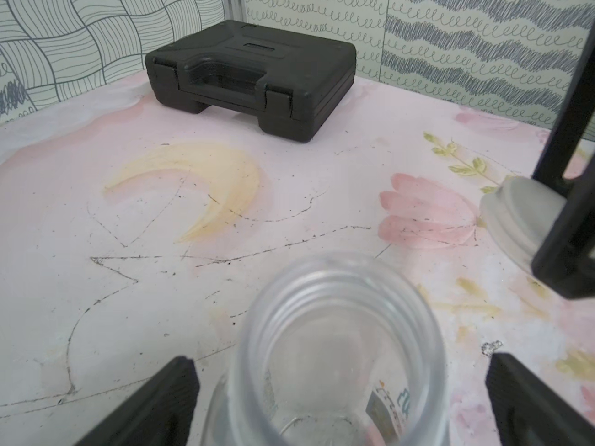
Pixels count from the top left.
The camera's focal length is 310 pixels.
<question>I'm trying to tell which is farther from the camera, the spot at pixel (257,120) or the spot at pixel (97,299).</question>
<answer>The spot at pixel (257,120).</answer>
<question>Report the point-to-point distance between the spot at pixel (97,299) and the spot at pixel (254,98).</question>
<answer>It comes to 0.243 metres.</answer>
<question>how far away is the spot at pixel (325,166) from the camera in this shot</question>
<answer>That's 0.351 metres.</answer>
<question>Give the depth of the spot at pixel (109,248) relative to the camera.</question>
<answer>Roughly 0.288 metres.</answer>
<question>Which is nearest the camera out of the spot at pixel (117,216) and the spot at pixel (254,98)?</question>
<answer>The spot at pixel (117,216), by the look of it.</answer>
